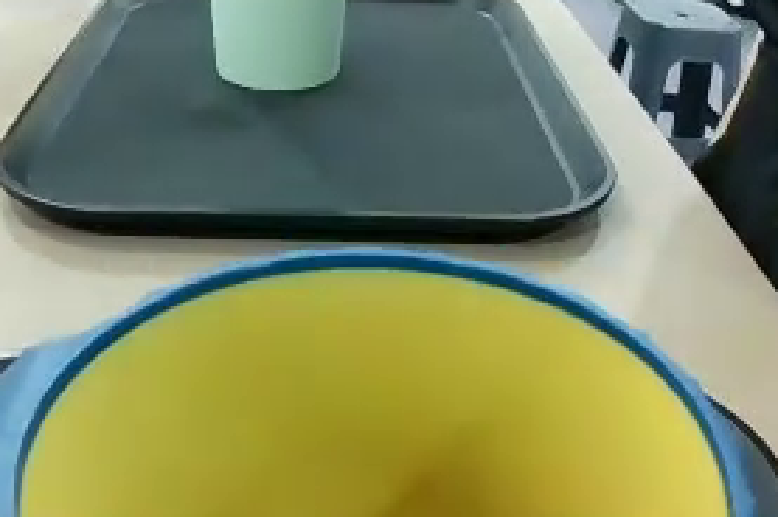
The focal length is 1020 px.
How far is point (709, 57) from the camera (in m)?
2.264
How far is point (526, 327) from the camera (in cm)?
12.4
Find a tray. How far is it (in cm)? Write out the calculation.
Position in the image: (450, 139)
Edges: (30, 101), (584, 115)
Size in pixels = sqrt((584 - 30)^2 + (115 - 101)^2) = 554 px
Real size: about 26.7 cm
Depth = focal length * real size / size in pixels = 1020 * 26.7 / 554 = 49.2 cm
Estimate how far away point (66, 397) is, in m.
0.108
